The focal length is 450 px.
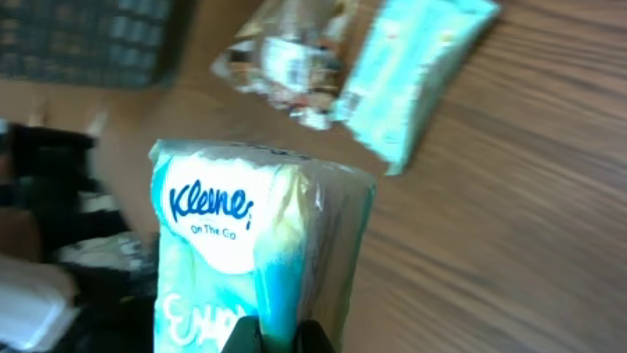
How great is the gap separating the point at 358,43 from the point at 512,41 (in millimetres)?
131

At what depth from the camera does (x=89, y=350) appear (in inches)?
16.50

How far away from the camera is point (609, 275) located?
0.759ft

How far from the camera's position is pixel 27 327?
0.38 m

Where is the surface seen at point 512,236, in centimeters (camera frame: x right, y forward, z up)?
(11.6, 26.9, -3.5)

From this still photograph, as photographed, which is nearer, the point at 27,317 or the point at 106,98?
the point at 27,317

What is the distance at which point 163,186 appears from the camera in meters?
0.10

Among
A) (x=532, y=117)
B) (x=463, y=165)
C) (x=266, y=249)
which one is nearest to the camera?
(x=266, y=249)

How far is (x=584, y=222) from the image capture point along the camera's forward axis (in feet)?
0.79

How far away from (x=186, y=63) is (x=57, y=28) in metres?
0.16

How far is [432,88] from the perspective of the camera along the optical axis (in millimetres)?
304

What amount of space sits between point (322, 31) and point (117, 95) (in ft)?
1.92

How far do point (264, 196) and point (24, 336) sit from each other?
0.40m

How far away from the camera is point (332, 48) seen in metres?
0.38

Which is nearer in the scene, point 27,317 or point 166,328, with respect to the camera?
point 166,328

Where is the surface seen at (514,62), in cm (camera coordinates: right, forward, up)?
(12.1, 27.7, 6.9)

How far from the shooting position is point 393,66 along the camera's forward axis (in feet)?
1.03

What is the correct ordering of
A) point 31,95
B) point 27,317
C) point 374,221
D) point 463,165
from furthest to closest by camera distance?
point 31,95, point 27,317, point 374,221, point 463,165

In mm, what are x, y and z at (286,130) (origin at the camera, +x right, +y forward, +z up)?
(-27, 438, 45)

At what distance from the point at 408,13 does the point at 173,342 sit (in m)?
0.26

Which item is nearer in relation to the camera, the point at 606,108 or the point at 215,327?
the point at 215,327

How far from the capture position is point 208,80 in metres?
0.57

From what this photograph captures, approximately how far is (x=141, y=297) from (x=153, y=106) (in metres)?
0.33
